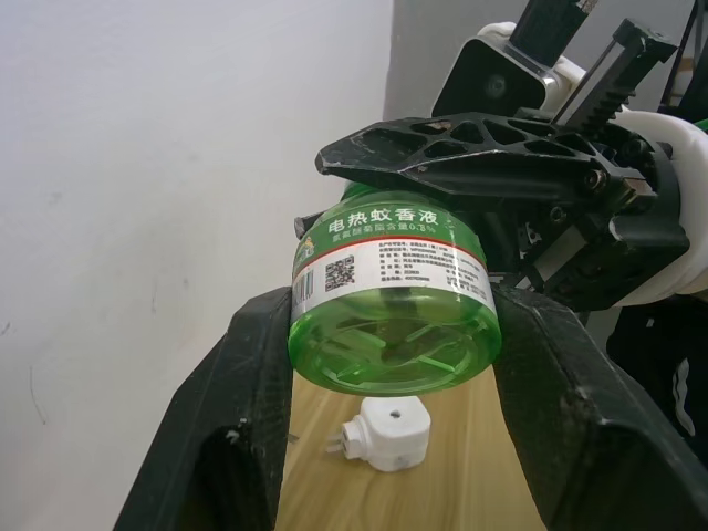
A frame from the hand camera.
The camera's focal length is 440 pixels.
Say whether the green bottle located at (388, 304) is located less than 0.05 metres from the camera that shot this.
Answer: No.
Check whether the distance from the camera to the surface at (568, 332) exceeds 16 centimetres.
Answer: No.
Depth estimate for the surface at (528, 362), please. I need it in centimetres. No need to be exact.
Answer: Close to 7 centimetres.
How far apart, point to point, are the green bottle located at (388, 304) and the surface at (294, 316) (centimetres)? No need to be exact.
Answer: Somewhere around 2 centimetres.
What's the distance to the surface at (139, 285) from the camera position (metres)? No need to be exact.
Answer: 0.24 metres, roughly.
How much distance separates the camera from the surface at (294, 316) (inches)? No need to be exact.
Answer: 3 inches or so.
